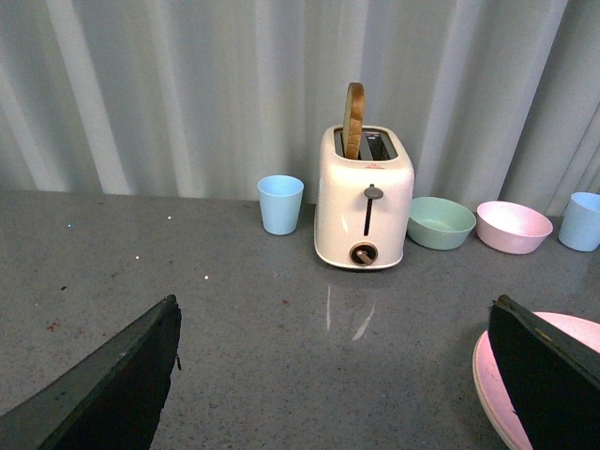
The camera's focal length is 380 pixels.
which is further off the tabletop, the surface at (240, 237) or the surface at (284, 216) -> Of the surface at (240, 237) and the surface at (284, 216), the surface at (284, 216) is higher.
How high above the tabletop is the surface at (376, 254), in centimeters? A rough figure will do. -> Relative to the tabletop, the height of the surface at (376, 254) is 5 cm.
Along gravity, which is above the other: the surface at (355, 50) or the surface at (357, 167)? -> The one that's higher is the surface at (355, 50).
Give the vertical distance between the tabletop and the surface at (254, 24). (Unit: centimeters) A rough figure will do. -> The surface at (254, 24) is 32 cm above the tabletop.
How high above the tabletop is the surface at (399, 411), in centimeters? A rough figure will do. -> The surface at (399, 411) is 0 cm above the tabletop.
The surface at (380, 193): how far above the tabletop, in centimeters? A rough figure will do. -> The surface at (380, 193) is 15 cm above the tabletop.
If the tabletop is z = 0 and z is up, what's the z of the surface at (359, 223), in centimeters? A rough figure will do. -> The surface at (359, 223) is 10 cm above the tabletop.
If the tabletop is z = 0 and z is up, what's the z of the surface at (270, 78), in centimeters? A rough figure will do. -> Relative to the tabletop, the height of the surface at (270, 78) is 24 cm.
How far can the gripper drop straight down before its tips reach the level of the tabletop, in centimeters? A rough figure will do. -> To bring its tips level with the tabletop, the hand must descend 28 cm.
